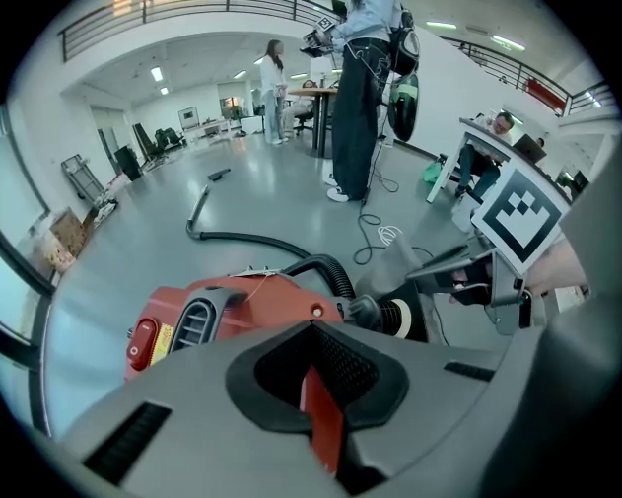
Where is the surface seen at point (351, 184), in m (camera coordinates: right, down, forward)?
(0.272, -0.433, 0.944)

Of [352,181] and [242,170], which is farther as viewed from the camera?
[242,170]

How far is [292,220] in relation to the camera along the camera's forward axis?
2.788ft

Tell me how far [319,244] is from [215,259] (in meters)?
0.519

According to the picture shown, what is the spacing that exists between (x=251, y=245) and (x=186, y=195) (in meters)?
0.988

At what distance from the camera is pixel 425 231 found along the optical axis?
33.49 inches

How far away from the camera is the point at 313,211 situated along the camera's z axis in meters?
0.910

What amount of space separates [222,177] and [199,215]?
60.6 centimetres

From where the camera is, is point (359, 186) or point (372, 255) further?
point (359, 186)

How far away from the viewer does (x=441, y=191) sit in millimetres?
1309

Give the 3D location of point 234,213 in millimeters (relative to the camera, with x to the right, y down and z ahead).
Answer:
(-493, -228, 885)

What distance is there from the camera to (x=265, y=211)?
0.901 m

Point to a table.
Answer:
(318, 92)

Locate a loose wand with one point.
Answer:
(199,210)

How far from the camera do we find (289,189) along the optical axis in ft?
3.553

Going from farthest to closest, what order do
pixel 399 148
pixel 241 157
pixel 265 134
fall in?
pixel 399 148 > pixel 265 134 > pixel 241 157

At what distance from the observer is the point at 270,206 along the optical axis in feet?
3.070

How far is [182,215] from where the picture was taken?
2.877 ft

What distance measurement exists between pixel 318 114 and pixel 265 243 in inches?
71.92
